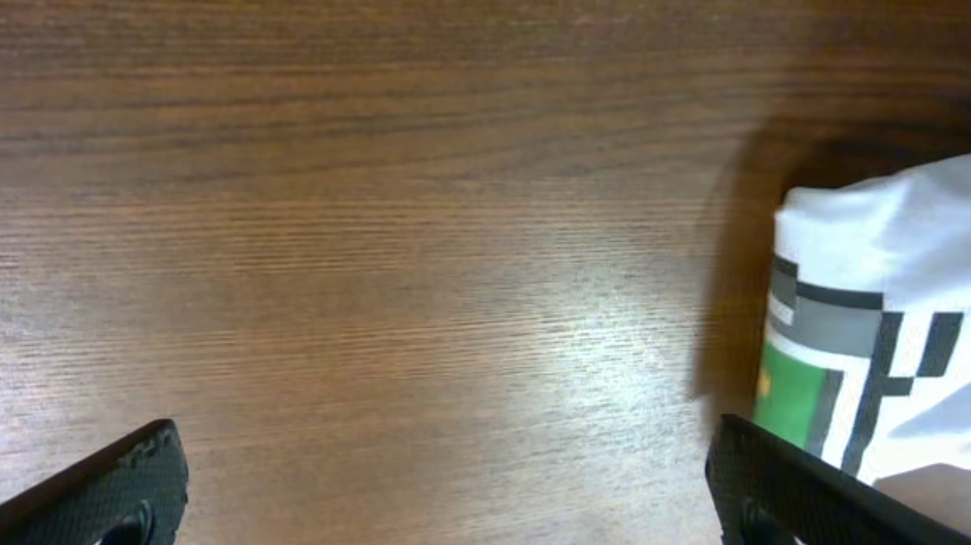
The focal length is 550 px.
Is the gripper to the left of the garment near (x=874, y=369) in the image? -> Yes.
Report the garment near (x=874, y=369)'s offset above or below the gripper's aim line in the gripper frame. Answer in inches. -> Down by 2.2 inches.
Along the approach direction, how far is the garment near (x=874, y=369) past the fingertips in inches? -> About 3.6 inches.
